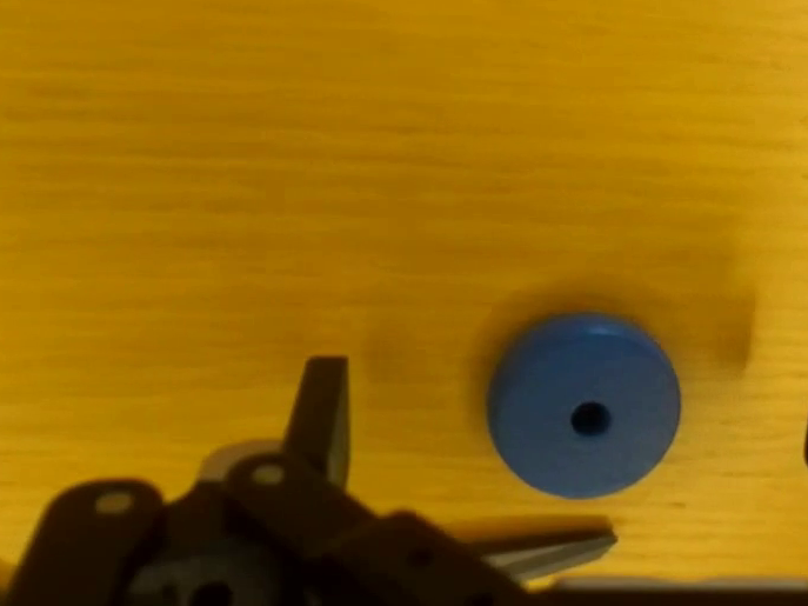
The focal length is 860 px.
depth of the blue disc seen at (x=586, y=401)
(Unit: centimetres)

16.7

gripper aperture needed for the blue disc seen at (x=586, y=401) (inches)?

1.5

